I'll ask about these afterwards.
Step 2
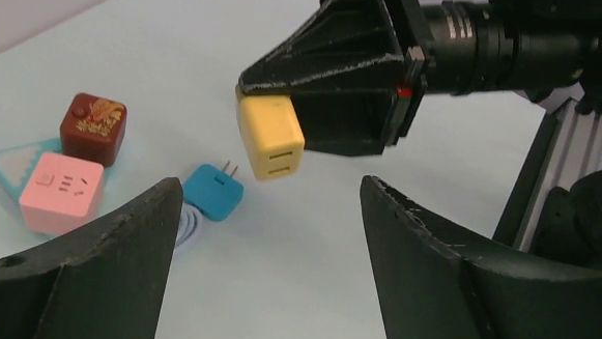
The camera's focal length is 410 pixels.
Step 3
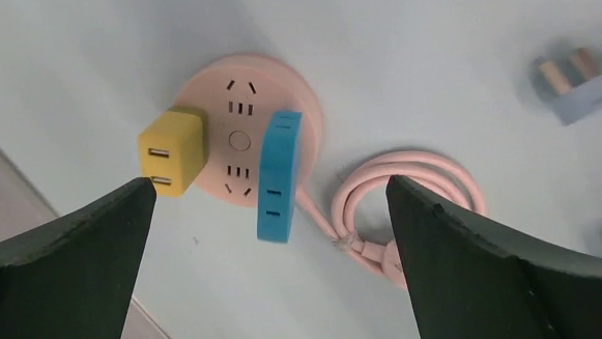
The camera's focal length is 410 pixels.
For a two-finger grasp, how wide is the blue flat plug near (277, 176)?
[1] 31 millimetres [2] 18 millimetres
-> [2]
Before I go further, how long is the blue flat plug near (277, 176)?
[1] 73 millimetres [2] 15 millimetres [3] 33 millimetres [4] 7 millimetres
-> [1]
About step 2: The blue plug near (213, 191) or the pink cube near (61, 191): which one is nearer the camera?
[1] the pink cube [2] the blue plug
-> [1]
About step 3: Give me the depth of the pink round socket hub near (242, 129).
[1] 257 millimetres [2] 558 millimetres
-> [1]
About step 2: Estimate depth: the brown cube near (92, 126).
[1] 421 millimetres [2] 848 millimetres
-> [1]
